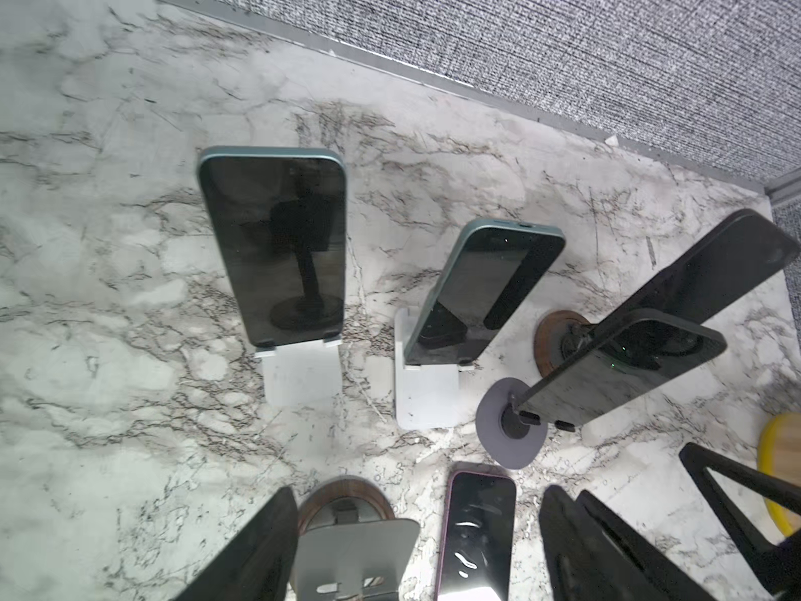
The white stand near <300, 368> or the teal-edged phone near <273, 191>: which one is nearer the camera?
the teal-edged phone
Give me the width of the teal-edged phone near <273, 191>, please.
6.9 cm
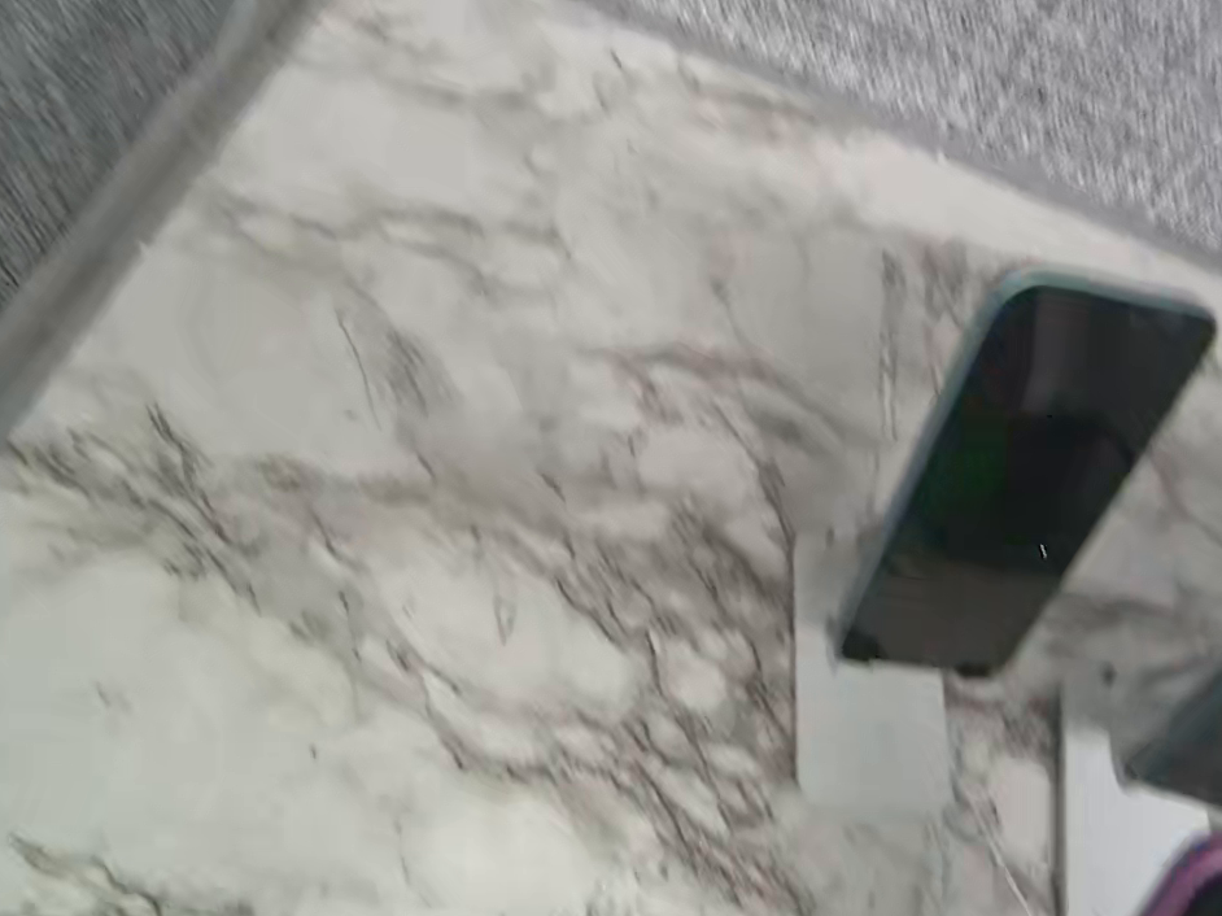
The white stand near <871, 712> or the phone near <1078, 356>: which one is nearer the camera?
the phone
